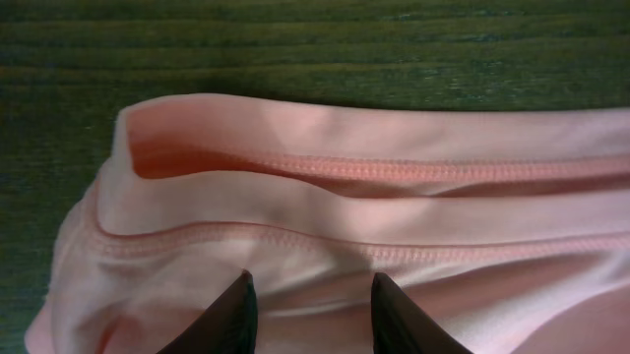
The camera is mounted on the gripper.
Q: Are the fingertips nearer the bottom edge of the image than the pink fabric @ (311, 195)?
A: yes
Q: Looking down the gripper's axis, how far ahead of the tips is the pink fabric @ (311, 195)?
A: approx. 0.4in
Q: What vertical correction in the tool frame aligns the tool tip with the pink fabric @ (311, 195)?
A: up by 1.1in
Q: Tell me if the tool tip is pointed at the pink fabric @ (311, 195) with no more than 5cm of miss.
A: yes
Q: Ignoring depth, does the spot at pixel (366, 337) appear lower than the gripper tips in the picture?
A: yes
